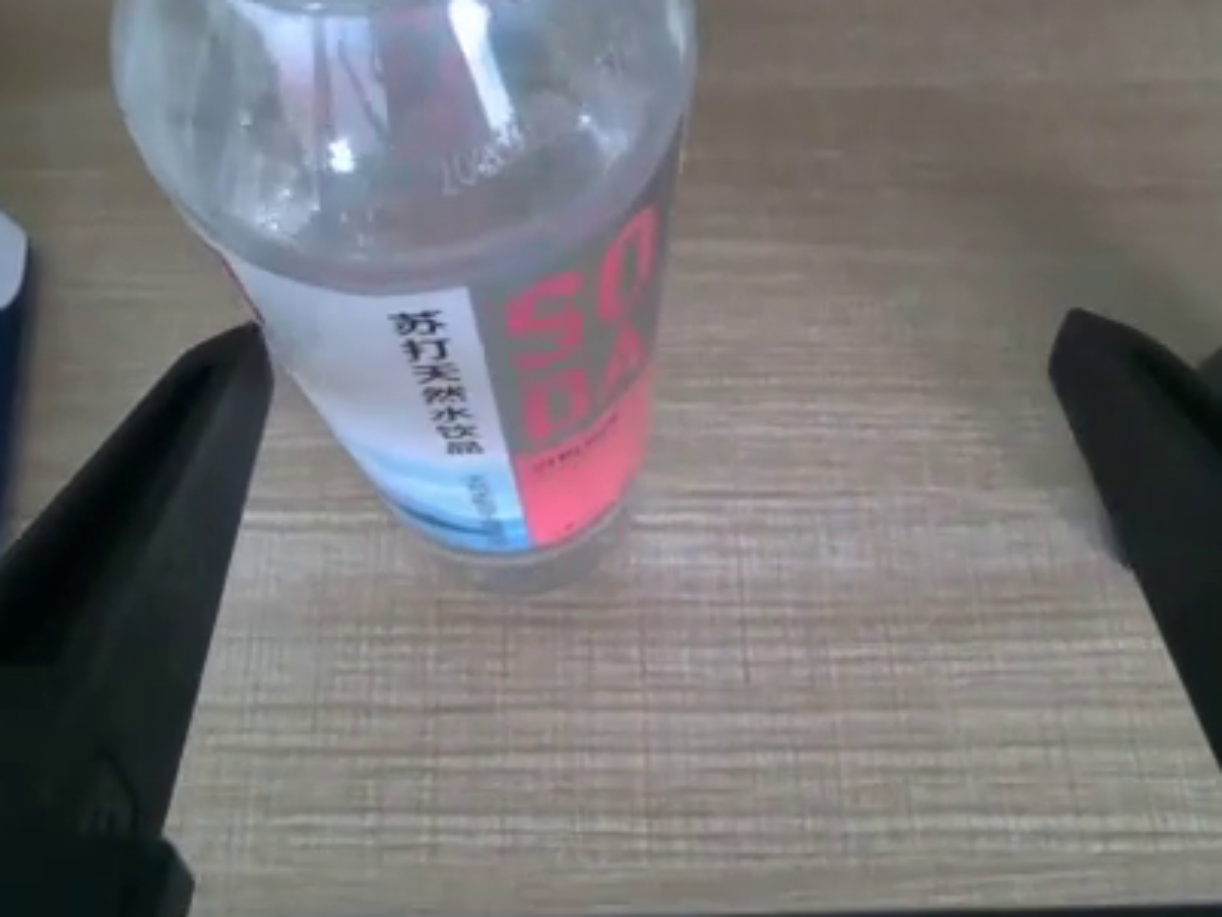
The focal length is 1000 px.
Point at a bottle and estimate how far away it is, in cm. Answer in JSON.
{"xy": [431, 226], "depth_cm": 8.7}
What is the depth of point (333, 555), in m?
0.235
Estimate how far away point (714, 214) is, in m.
0.268
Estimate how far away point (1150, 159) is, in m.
0.269
